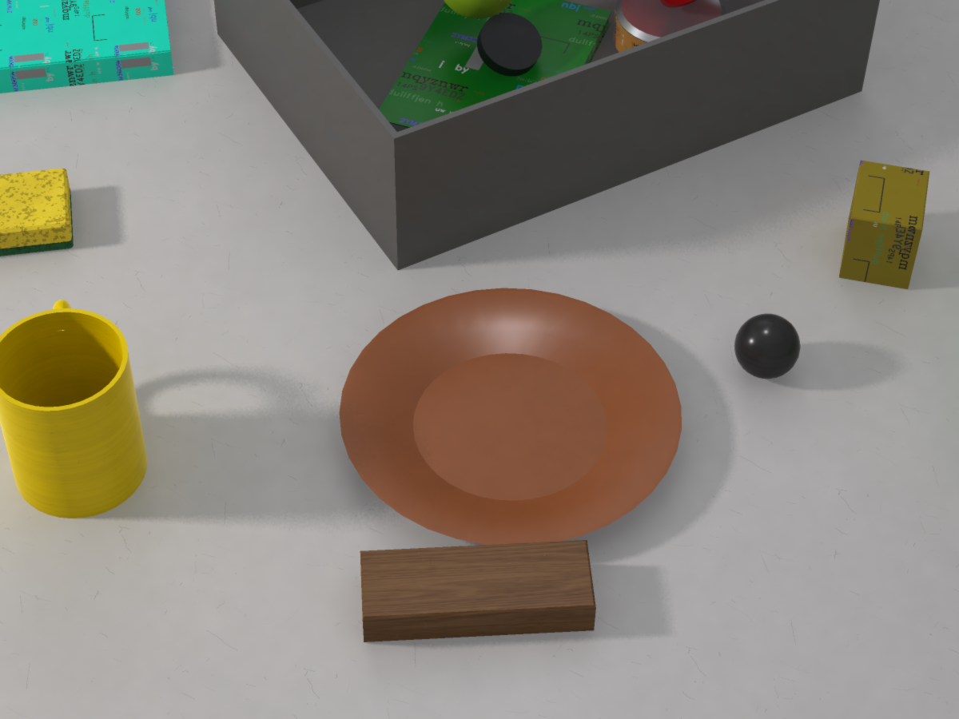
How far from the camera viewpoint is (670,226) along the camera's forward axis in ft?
4.56

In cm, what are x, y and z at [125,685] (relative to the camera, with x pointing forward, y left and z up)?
(112.7, 20.3, -18.7)

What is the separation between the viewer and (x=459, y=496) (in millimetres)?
1215

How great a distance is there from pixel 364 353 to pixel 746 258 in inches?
11.22

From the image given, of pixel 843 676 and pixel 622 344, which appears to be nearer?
pixel 843 676

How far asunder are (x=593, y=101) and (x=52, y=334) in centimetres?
40.3

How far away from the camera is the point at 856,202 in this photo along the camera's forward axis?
52.16 inches

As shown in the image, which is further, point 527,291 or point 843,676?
point 527,291

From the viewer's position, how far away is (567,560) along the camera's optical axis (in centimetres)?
115.9

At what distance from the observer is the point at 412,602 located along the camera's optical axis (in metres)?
1.14

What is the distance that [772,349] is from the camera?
4.141ft

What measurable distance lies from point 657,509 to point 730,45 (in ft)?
1.18

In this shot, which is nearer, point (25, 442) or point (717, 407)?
point (25, 442)

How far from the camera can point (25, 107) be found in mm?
1471

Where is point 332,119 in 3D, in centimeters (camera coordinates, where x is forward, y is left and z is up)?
(136.5, 10.3, 16.7)

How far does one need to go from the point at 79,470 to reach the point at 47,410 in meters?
0.06

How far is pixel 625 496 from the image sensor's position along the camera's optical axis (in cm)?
120.4

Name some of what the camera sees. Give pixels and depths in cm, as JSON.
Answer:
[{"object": "block", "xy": [476, 590], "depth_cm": 114.3}, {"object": "mug", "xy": [78, 438], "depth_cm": 115.6}]
